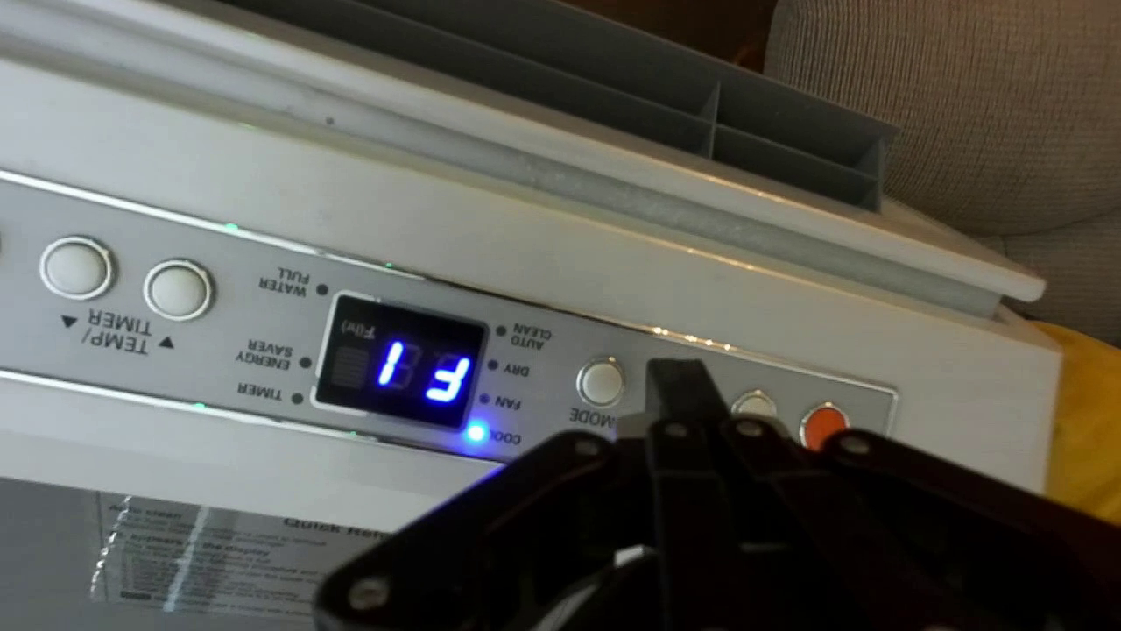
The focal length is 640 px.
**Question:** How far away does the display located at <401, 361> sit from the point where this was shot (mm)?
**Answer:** Around 178 mm.

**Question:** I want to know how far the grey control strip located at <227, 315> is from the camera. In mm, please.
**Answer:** Around 167 mm.

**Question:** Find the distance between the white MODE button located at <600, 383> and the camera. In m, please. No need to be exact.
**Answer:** Around 0.19 m.

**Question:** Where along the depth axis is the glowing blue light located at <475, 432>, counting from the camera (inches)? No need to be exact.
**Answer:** Around 7 in.

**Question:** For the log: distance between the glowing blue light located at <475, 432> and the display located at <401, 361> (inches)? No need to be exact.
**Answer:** Around 1 in.

